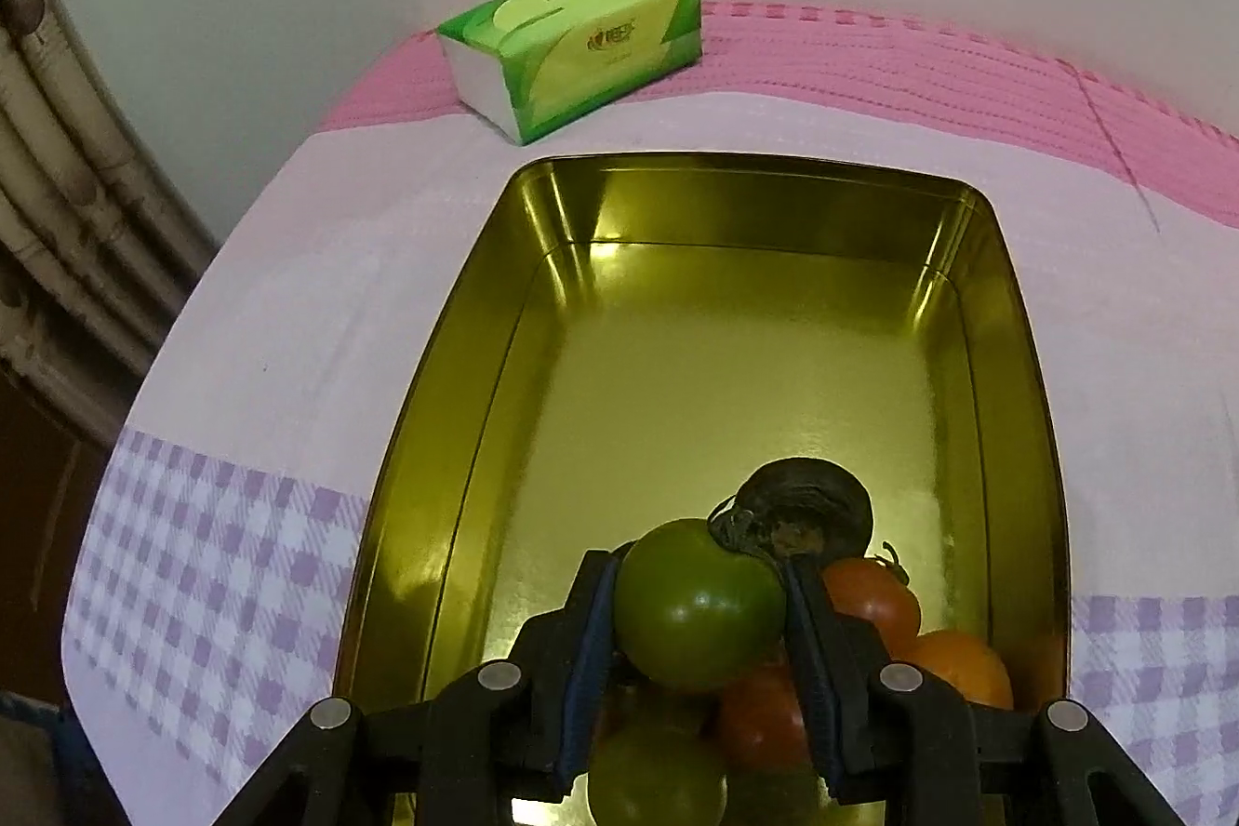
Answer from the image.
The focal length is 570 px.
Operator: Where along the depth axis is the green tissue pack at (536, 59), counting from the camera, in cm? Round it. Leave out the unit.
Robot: 24
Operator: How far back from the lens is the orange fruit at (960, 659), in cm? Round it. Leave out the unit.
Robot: 12
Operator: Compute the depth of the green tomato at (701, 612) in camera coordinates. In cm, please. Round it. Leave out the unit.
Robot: 10
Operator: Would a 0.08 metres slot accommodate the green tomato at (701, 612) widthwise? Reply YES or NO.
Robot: YES
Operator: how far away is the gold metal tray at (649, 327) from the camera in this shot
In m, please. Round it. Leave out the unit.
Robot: 0.21
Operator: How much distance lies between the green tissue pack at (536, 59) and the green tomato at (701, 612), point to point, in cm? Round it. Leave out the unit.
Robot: 27
